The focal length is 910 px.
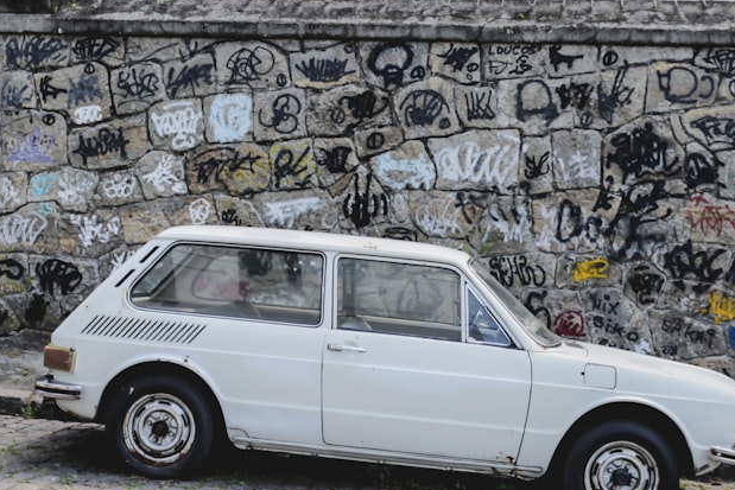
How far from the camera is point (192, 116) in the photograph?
28.4 feet

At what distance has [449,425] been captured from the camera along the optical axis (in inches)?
209

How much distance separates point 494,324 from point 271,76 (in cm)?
412

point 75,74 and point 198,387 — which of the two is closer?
point 198,387

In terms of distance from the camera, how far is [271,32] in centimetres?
855

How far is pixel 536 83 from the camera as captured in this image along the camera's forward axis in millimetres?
8340

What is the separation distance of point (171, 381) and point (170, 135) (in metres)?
3.77

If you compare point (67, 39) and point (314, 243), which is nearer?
point (314, 243)

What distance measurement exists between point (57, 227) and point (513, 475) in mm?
5379

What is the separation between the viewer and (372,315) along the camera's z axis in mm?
5535

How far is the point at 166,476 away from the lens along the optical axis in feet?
18.0

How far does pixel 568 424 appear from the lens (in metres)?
5.30

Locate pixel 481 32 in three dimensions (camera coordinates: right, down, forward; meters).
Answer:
(1.05, -1.95, 8.33)

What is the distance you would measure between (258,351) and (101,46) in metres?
4.57

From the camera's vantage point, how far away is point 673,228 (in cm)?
820

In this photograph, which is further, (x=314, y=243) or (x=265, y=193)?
(x=265, y=193)

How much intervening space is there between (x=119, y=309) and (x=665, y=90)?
529 centimetres

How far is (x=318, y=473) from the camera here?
5.90 meters

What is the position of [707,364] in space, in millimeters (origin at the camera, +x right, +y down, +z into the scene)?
(3077, 1086, 8148)

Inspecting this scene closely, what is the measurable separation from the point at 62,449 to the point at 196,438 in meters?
1.21

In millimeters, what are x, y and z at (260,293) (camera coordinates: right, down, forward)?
(-661, 302, 5641)
